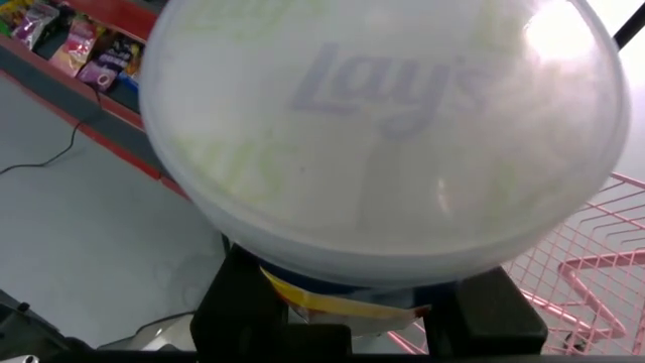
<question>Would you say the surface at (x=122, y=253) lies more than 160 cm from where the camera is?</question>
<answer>Nope</answer>
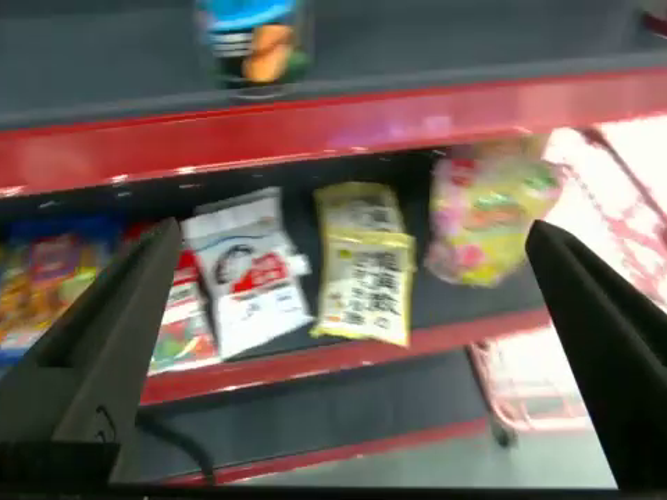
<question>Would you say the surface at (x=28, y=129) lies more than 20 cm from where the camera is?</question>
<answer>Yep</answer>
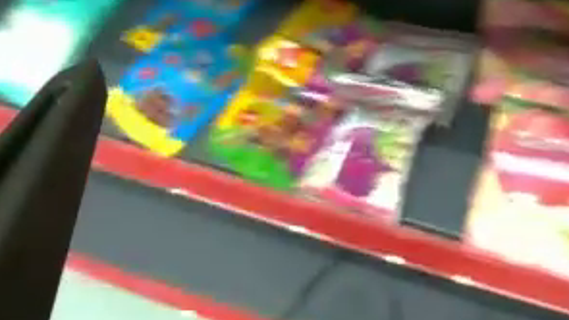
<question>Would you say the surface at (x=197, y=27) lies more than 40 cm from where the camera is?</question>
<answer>Yep</answer>
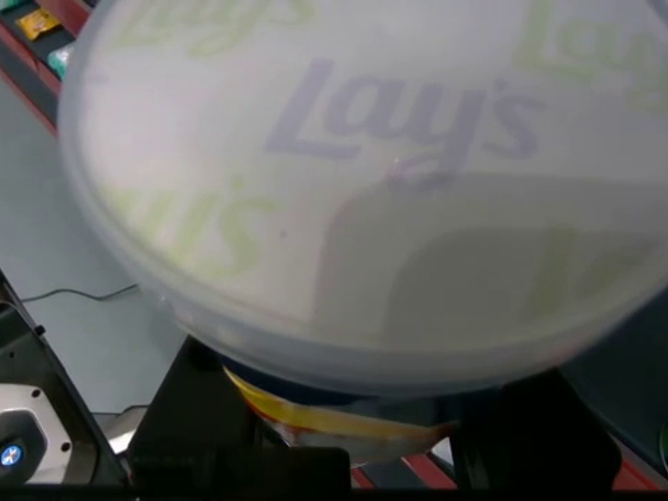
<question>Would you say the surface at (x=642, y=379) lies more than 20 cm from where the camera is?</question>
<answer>Yep</answer>
